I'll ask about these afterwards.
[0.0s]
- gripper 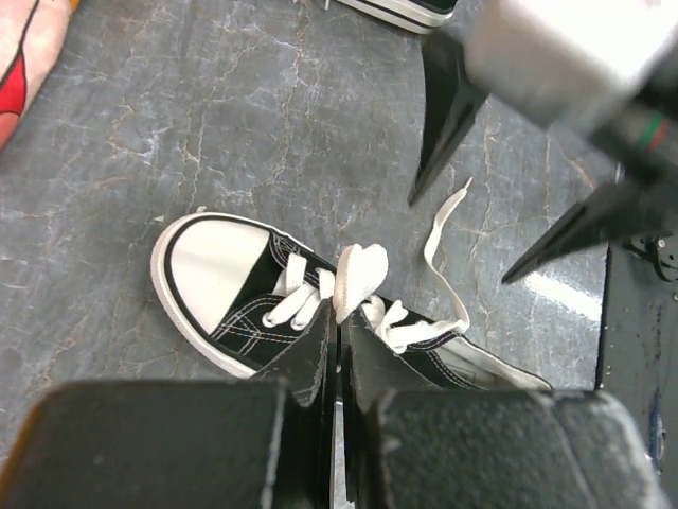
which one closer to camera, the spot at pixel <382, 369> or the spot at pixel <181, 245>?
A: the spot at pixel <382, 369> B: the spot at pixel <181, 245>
A
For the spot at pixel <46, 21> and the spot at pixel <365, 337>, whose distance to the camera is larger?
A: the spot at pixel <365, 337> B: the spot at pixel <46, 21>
B
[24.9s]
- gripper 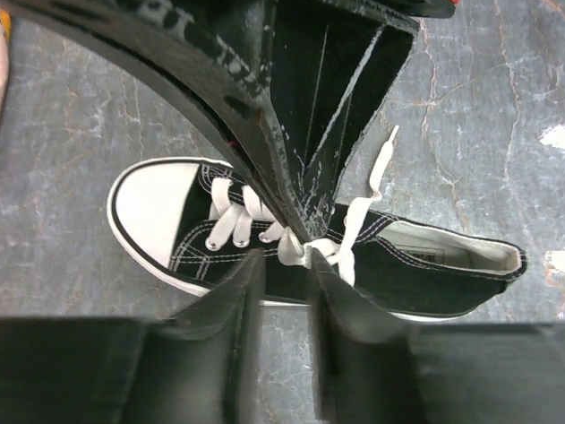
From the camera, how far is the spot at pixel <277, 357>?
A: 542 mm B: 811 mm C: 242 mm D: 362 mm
C
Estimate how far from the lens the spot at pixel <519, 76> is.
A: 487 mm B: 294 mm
B
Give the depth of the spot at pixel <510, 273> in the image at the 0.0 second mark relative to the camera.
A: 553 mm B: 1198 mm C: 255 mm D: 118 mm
C
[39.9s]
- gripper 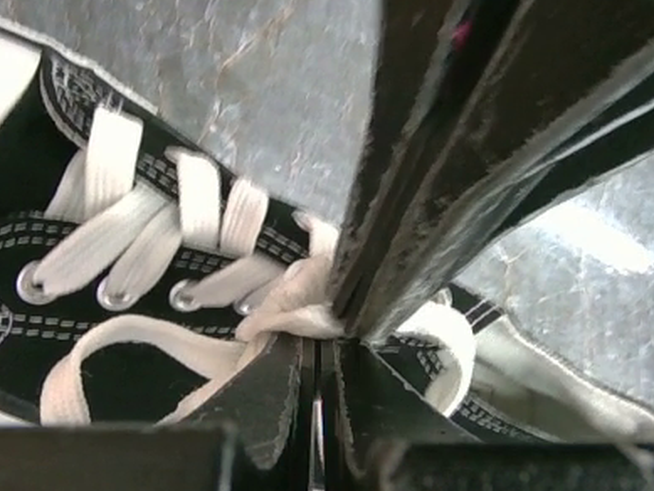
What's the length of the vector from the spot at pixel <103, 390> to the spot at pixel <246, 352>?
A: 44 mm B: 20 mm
A
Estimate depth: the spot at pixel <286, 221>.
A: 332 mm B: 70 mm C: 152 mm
C
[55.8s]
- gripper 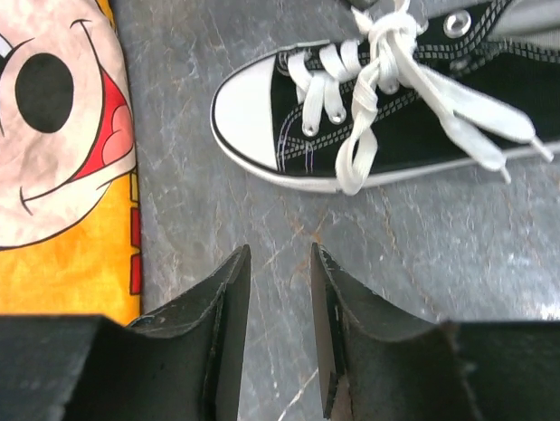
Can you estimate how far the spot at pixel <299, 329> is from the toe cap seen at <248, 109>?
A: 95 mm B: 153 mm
B
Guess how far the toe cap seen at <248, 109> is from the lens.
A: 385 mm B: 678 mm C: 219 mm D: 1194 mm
C
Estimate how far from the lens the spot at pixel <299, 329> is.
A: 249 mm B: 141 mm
A
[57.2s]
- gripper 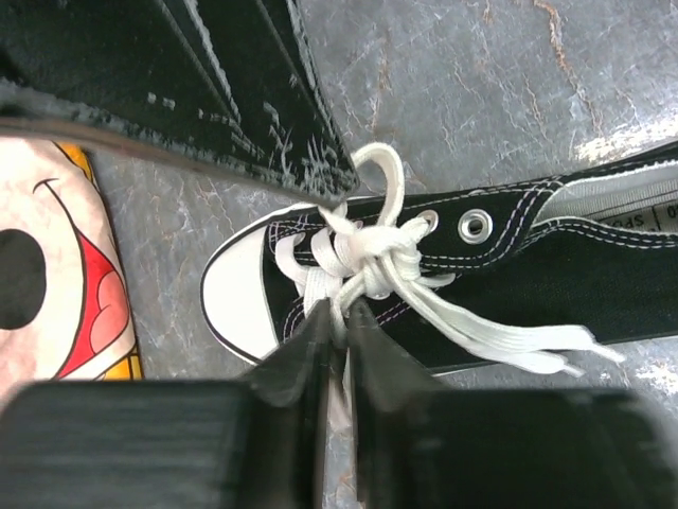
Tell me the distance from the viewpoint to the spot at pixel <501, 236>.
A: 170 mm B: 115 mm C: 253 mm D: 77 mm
B
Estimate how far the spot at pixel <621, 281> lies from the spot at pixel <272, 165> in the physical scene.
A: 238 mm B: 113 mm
B
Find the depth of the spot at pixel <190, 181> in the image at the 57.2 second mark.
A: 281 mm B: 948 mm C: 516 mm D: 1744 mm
A
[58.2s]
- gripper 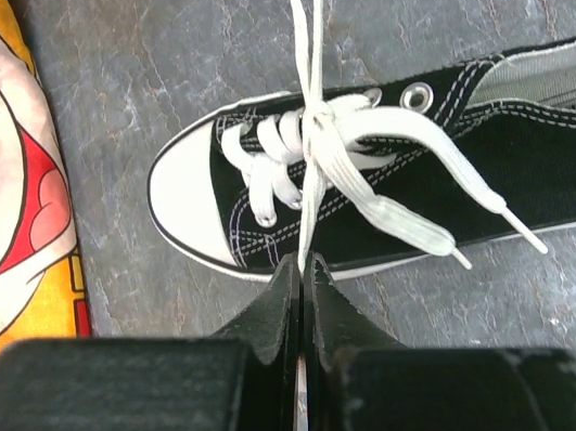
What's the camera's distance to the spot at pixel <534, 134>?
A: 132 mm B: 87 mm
A
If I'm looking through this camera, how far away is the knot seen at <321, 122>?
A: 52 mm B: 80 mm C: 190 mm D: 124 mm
D
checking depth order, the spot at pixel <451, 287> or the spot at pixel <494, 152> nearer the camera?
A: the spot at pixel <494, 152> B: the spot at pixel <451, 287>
A
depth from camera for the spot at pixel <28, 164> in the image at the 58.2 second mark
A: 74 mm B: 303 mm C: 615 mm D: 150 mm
B
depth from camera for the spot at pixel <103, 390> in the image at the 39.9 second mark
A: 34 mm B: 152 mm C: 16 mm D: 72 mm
B
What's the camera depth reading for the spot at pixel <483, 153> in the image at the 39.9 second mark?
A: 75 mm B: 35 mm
A
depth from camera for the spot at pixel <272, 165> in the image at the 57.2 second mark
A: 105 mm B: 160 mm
A
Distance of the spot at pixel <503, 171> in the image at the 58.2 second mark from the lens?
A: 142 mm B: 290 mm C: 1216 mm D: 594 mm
A
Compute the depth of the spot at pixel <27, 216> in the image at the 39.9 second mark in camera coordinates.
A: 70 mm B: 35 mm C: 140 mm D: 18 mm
C
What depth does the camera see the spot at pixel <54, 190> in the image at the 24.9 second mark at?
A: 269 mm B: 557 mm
A
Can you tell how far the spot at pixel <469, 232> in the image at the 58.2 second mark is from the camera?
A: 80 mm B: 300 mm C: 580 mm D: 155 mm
D
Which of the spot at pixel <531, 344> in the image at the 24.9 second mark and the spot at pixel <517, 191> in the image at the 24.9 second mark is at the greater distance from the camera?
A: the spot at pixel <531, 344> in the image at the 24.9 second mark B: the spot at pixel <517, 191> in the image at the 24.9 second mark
B
